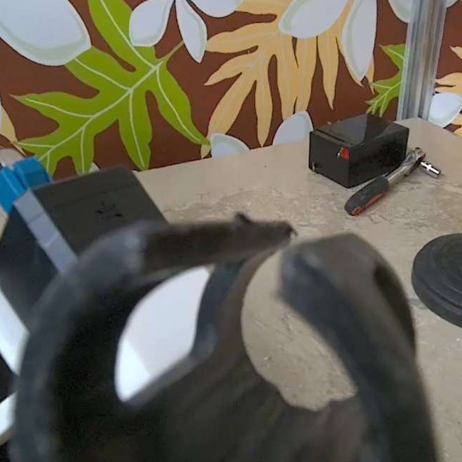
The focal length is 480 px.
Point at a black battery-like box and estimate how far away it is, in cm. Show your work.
Position in the image: (359, 148)
Endpoints: (309, 164), (407, 135)
Size in pixels = √((407 − 309)² + (164 − 135)²) = 102 px
True size ≈ 12.1 cm
Distance = focal length × true size / size in pixels = 480 × 12.1 / 102 = 56.9 cm
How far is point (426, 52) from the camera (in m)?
0.73
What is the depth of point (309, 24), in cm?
65.5
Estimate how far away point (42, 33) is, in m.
0.53
